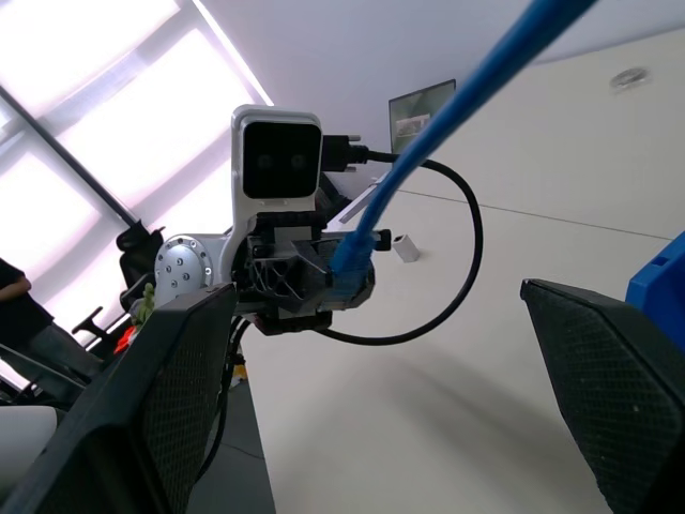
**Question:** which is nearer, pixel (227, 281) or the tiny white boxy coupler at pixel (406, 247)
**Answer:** Pixel (227, 281).

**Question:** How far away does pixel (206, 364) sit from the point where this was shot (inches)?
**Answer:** 3.2 in.

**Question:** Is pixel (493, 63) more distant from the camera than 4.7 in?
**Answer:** No.

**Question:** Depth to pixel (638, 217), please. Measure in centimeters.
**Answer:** 35.8 cm.

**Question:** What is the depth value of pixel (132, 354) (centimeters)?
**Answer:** 6.6 cm.

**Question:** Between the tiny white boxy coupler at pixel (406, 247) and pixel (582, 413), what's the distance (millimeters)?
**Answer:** 456 mm.

